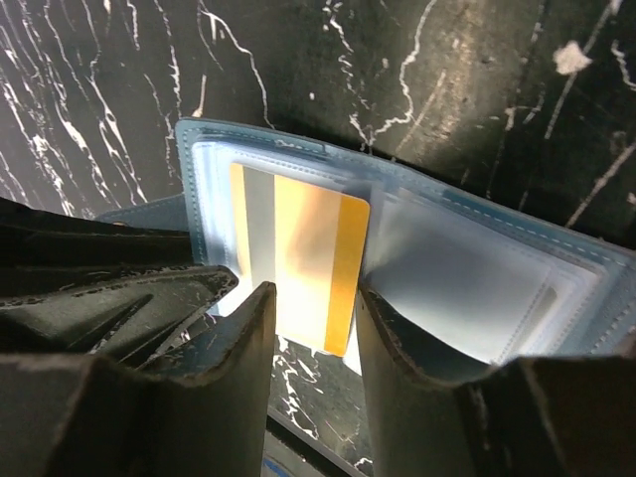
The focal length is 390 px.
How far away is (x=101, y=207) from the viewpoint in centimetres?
30.2

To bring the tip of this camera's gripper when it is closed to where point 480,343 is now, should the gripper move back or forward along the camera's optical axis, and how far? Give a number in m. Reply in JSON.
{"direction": "back", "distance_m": 0.018}

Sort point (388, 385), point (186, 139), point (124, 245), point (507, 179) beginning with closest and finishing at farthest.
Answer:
point (388, 385), point (507, 179), point (186, 139), point (124, 245)

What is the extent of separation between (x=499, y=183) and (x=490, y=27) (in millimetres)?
40

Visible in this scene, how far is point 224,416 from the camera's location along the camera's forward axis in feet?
0.224

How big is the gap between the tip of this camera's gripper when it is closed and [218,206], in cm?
5.3

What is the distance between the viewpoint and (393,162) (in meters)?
0.124

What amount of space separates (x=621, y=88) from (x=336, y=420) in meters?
0.220

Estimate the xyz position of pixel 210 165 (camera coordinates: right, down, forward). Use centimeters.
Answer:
(-4.2, -2.9, 14.6)

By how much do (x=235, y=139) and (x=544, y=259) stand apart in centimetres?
10.5

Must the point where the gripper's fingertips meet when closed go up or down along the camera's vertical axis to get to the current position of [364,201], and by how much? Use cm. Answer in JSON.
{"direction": "up", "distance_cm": 3.3}

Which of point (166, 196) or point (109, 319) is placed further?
point (166, 196)

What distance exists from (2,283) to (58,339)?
0.031 m

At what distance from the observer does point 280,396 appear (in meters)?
0.273

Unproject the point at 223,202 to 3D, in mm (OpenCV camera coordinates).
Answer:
(-39, -16, 155)

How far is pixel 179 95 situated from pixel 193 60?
22 millimetres

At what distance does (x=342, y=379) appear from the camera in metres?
0.212

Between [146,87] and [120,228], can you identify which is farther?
[146,87]

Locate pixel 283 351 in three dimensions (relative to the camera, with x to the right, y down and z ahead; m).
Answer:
(-0.023, 0.066, 0.236)

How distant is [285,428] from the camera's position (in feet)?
0.994

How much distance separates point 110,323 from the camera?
0.497 ft

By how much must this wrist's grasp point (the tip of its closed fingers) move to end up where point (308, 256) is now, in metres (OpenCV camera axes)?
(-0.003, -0.014, 0.001)

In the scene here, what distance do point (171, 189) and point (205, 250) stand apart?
7.0 cm

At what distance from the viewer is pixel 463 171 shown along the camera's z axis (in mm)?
113

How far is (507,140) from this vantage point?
101 mm

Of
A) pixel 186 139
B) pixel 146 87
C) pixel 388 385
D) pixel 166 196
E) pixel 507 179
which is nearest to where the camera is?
pixel 388 385

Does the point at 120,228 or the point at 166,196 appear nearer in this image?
the point at 120,228
